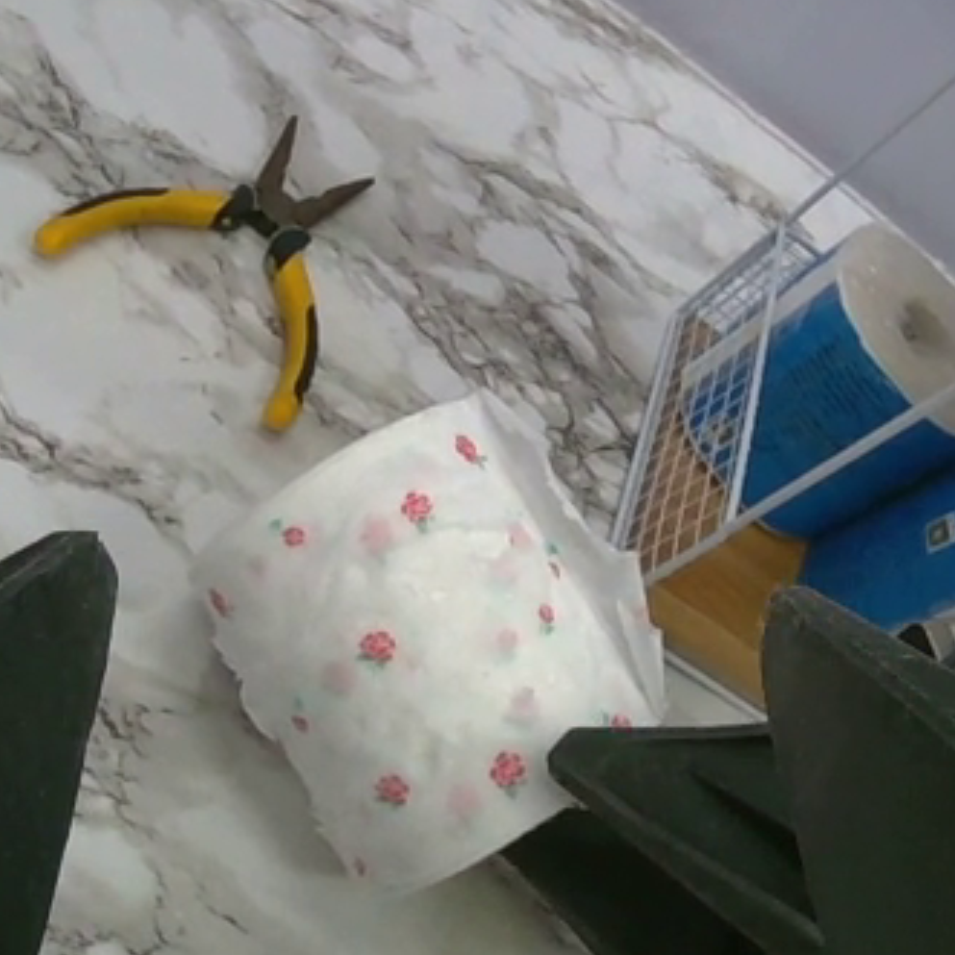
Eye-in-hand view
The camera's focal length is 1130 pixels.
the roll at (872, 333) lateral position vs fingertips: 172 mm to the right
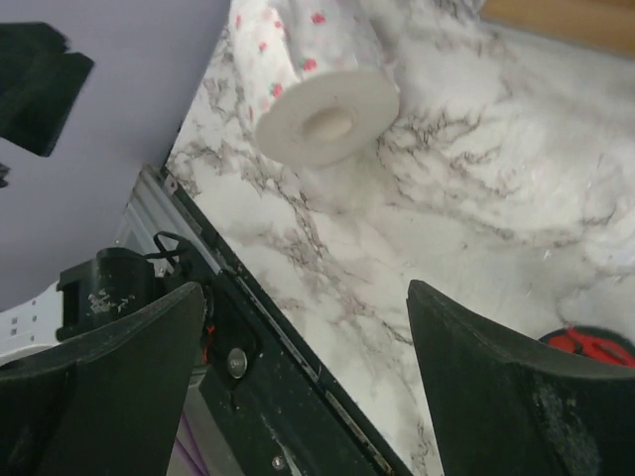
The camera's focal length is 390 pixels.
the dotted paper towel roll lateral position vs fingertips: 9 mm to the right
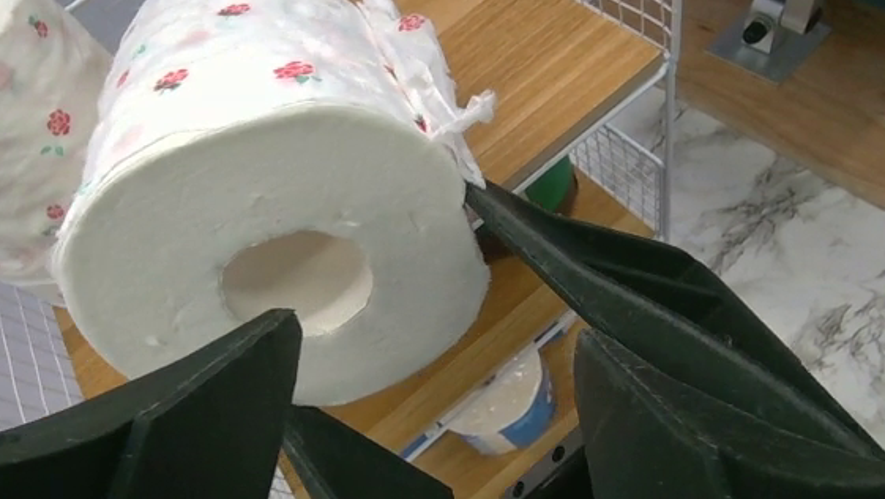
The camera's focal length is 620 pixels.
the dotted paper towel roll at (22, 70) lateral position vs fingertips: 141 mm to the left
